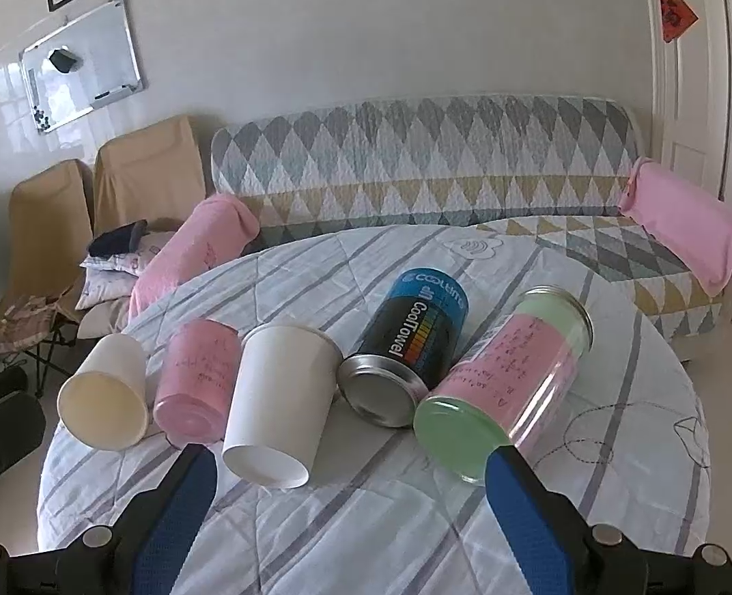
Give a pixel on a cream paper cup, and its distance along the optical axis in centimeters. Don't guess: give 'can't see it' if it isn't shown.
(107,397), 25.4 centimeters

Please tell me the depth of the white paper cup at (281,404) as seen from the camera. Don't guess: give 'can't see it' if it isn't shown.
23.0 centimeters

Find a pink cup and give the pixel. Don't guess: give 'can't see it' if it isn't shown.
(196,383)

